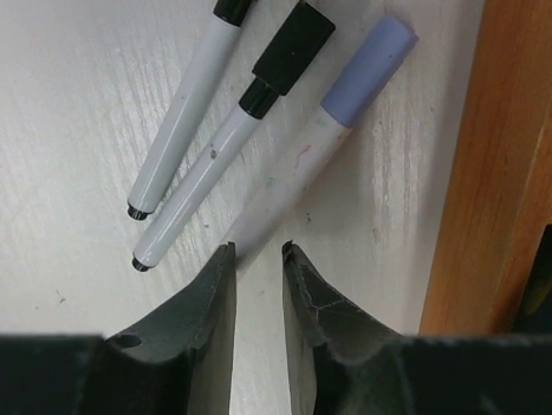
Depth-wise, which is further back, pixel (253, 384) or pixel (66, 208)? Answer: Pixel (253, 384).
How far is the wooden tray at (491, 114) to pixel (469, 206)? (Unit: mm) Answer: 26 mm.
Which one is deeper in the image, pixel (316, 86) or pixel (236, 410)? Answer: Pixel (236, 410).
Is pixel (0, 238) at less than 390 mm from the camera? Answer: Yes.
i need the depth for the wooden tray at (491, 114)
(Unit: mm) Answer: 116 mm.
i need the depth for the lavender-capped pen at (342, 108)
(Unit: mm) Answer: 135 mm.
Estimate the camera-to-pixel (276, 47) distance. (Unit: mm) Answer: 125 mm.
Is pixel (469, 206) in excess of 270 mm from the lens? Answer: No.
